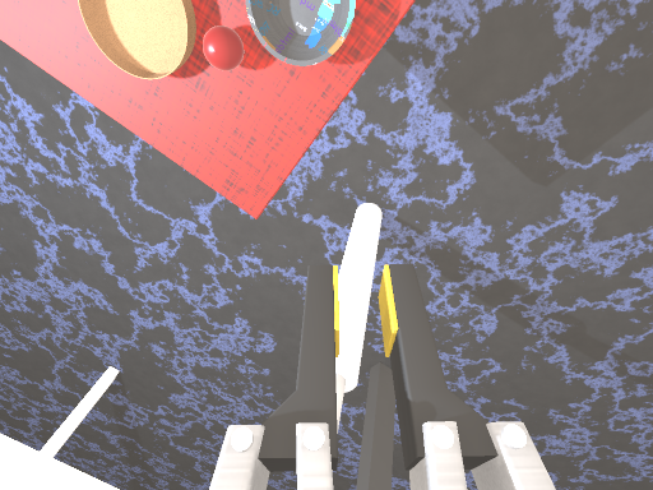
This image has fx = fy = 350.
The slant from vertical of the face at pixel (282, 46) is 33°.
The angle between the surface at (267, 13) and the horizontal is 53°.
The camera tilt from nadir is 37°.
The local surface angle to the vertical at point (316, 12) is 90°.
